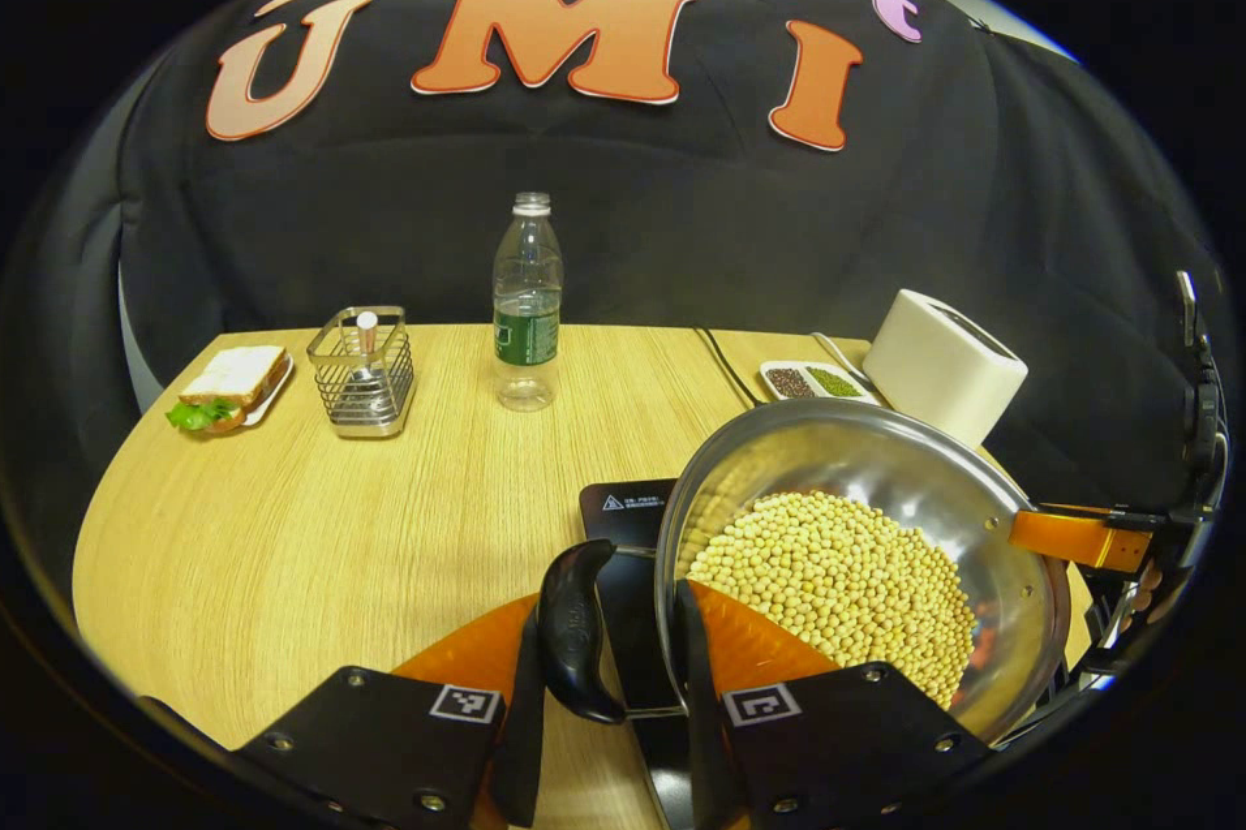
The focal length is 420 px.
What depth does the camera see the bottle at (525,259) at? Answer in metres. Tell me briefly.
The depth is 0.343 metres.
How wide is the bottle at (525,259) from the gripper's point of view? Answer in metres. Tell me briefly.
My estimate is 0.062 metres.
